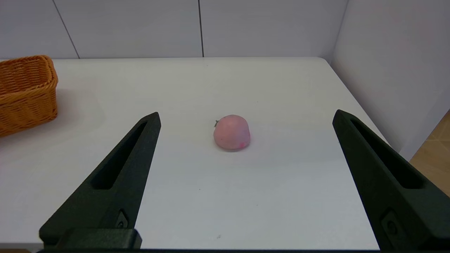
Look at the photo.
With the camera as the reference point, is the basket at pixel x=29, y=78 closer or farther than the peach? farther
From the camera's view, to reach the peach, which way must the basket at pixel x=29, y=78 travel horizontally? right
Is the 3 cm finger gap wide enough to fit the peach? No.
